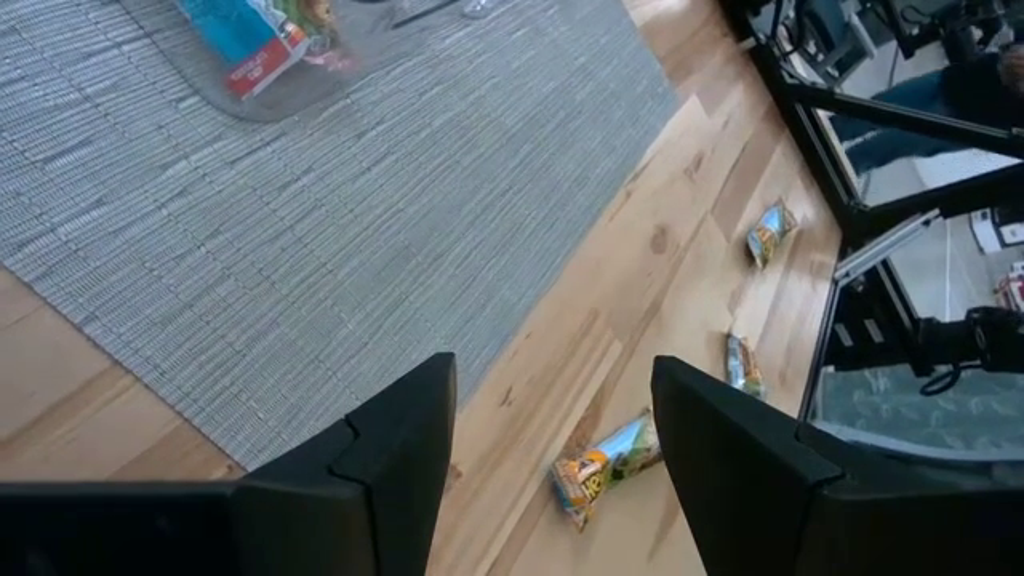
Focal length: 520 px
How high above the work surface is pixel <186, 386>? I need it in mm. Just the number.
0

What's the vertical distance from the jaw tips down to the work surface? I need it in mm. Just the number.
159

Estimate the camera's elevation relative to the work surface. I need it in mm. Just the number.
239

